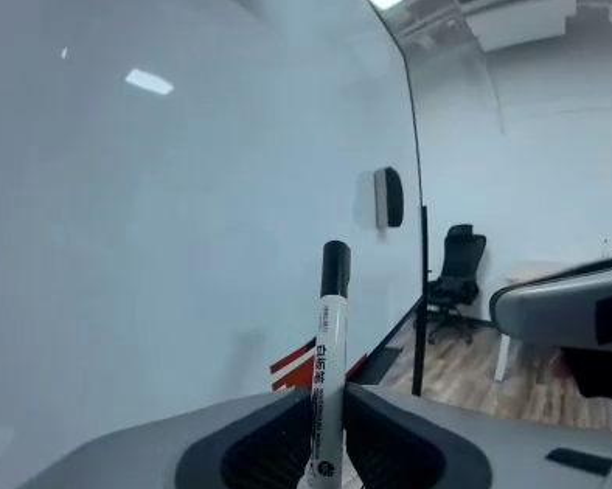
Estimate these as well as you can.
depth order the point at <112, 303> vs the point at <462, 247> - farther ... the point at <462, 247>
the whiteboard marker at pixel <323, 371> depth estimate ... 105 mm
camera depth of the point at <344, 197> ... 343 mm
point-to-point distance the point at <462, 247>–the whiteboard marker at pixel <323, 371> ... 2528 mm
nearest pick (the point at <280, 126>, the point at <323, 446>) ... the point at <323, 446>
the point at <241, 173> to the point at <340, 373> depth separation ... 101 mm
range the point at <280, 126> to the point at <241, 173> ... 79 mm
